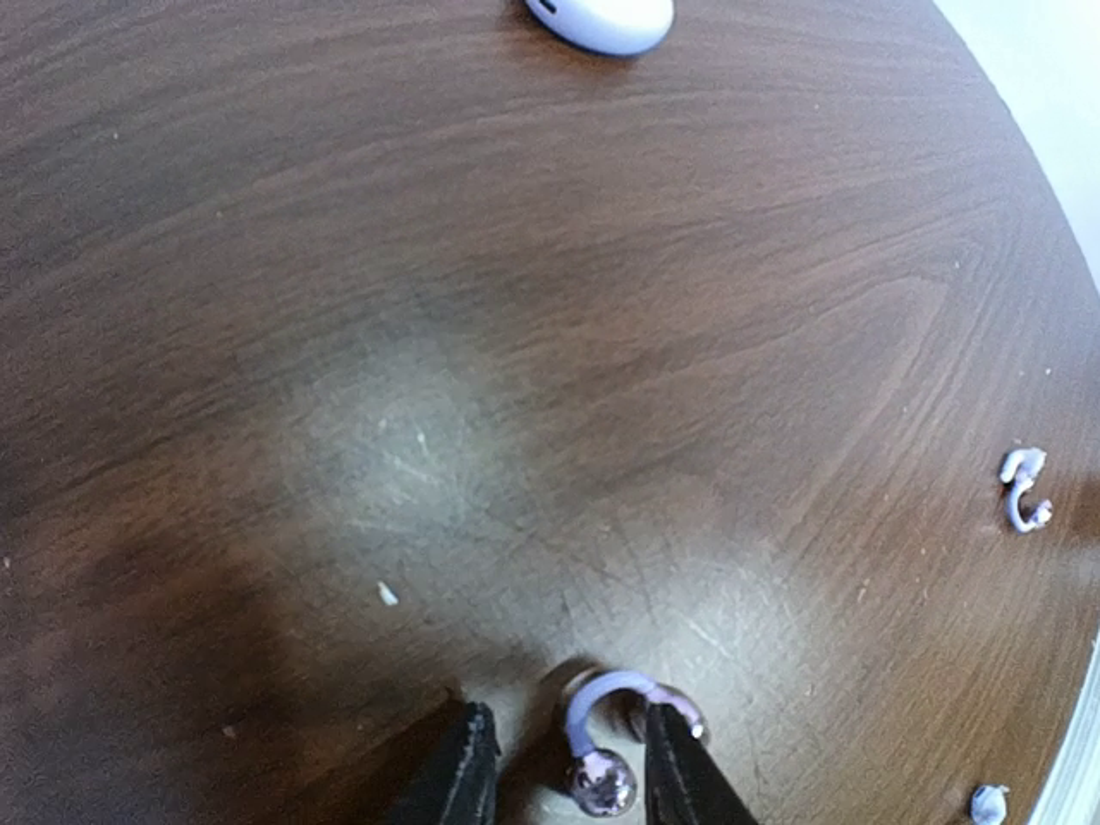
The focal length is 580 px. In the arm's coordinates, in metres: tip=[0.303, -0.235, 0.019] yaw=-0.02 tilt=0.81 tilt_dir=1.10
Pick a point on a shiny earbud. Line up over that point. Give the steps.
Shiny earbud: pixel (602, 777)
Going straight down, the gripper lands at: (546, 718)
Gap right in the image ≈ 0.008 m
Gap up in the image ≈ -0.011 m
Image right, in the arm's axes = (cos(yaw), sin(yaw)) = (cos(-0.02), sin(-0.02)) = (1.000, -0.020)
Image up, in the arm's axes = (-sin(yaw), cos(yaw)) = (0.020, 1.000)
Move = gap right * image right + gap up * image up = 0.008 * (1.000, -0.020) + (-0.011) * (0.020, 1.000) = (0.008, -0.011) m
Goal = tip + move = (0.303, -0.235) + (0.008, -0.011) = (0.311, -0.246) m
Length of the move = sqrt(0.008^2 + (-0.011)^2) = 0.014 m
Lined up already (within 0.02 m)? 0.014 < 0.02, so yes
